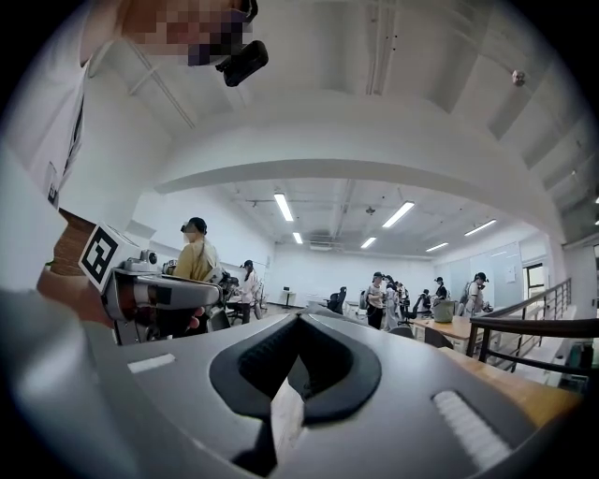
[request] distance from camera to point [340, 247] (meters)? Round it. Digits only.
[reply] 5.79
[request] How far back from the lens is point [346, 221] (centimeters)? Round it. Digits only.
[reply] 493
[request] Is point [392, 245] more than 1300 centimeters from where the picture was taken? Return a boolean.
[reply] False
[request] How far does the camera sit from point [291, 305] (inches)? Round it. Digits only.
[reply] 219
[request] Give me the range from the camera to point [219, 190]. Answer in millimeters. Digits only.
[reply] 3094
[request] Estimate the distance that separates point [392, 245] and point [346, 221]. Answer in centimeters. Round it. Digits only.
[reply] 256
